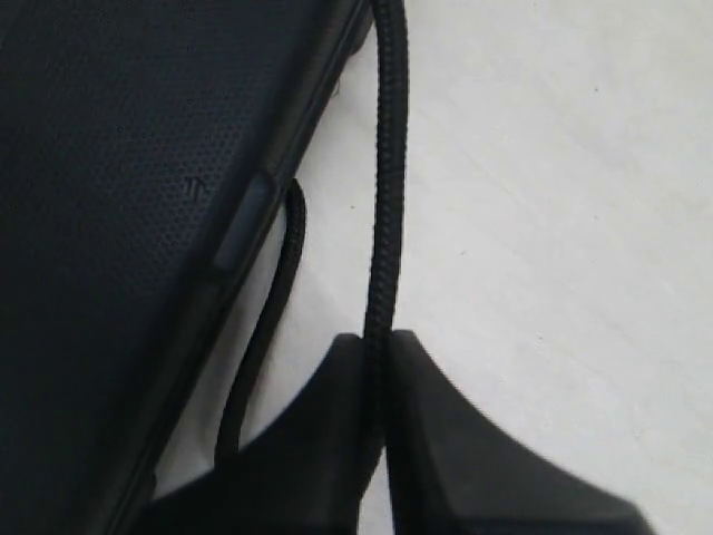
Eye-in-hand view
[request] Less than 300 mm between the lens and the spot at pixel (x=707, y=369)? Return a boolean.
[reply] True
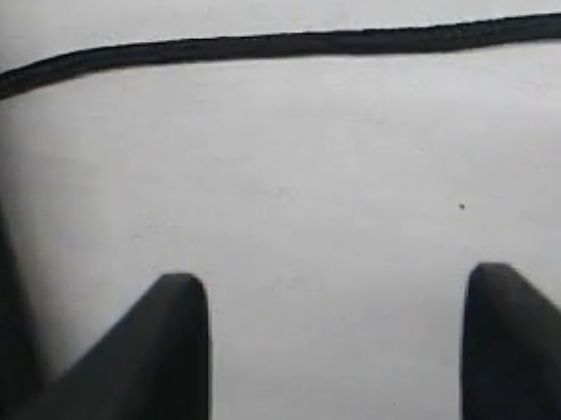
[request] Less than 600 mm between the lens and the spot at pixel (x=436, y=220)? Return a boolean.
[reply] True
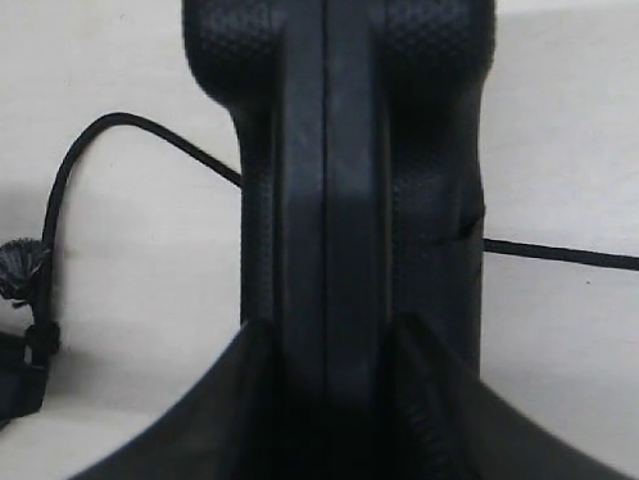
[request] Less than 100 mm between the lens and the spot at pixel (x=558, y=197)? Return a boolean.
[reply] False
